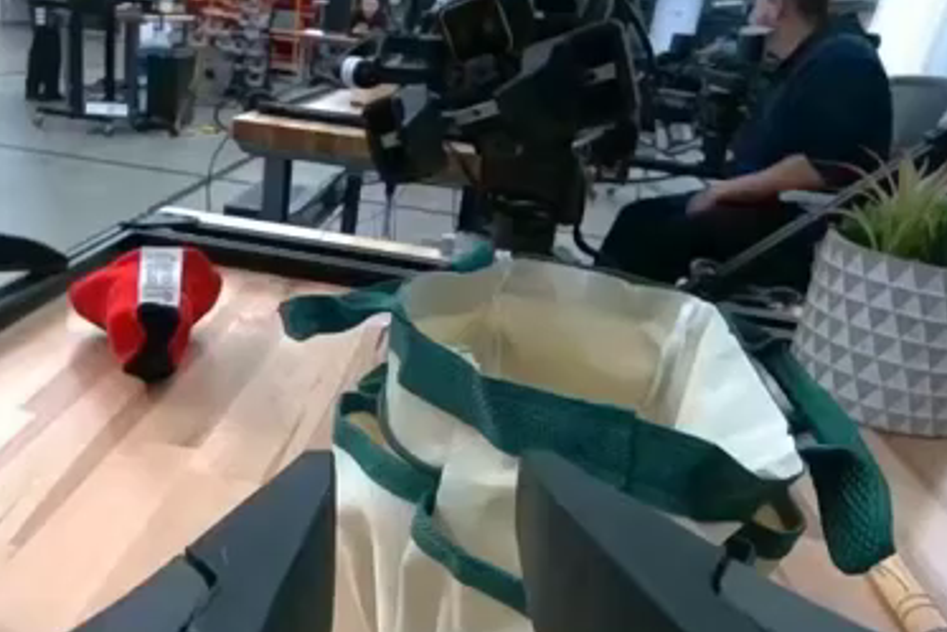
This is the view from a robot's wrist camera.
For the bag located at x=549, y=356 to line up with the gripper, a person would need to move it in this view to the left.
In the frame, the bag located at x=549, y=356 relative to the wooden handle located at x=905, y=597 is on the left.
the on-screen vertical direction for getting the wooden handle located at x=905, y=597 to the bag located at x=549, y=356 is up
